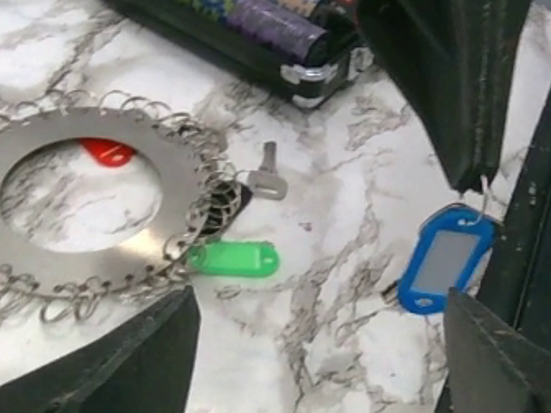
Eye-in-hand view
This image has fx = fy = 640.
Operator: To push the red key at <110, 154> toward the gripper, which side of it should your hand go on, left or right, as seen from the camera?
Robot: left
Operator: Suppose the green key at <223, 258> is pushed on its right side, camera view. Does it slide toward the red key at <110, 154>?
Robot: yes
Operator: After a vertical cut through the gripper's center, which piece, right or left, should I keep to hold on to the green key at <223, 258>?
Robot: left
